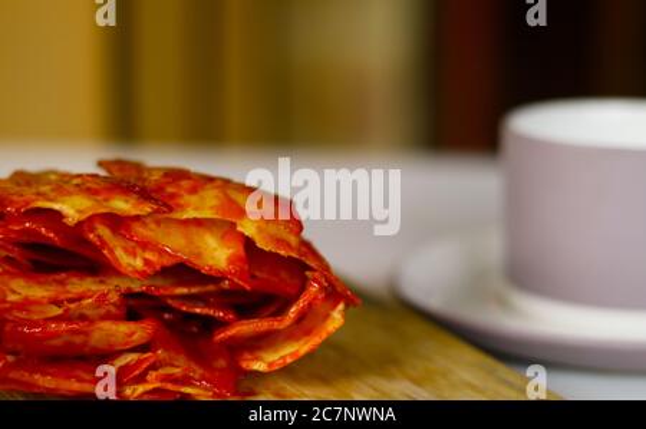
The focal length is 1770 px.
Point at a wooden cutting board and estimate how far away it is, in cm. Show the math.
Pixel: (392, 363)
Endpoints: (249, 380), (556, 398)
Span in the image = √((556 - 249)² + (398 - 380)²) = 308 px
Real span ≈ 8.5 cm
Depth = focal length × real span / span in the image = 1770 × 8.5 / 308 = 48.8 cm
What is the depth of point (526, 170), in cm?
57.2
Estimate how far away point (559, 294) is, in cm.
56.3
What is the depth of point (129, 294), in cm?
45.9
